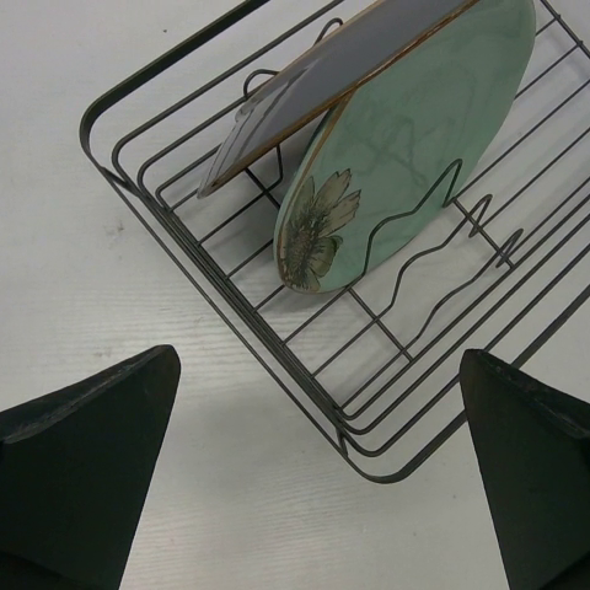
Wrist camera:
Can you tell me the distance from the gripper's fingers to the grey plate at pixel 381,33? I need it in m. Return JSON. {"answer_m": 0.135}
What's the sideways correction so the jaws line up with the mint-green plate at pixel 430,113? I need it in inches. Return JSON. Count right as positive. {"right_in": 2.2}
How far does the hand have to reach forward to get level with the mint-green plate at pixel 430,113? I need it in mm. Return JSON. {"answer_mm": 169}
